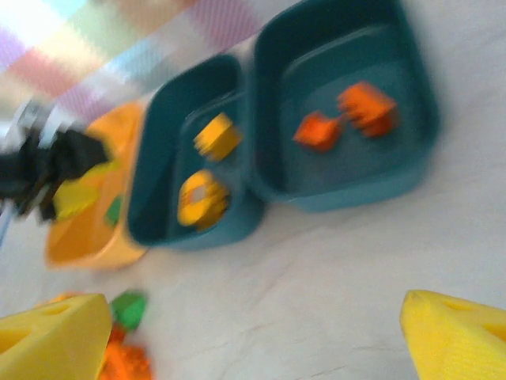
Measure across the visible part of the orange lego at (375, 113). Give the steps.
Real size ≈ 5.7 cm
Edge pixels: (349, 88), (391, 129)
Apparent size = √((391 − 349)² + (129 − 88)²) = 59 px
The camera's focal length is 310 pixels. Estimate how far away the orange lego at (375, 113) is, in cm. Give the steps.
Depth = focal length × real size / apparent size = 310 × 5.7 / 59 = 29.9 cm
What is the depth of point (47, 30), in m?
0.50
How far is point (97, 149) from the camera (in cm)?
35.1
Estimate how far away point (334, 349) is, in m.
0.25
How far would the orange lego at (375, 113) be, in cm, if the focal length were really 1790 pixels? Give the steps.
Depth = focal length × real size / apparent size = 1790 × 5.7 / 59 = 172.9 cm
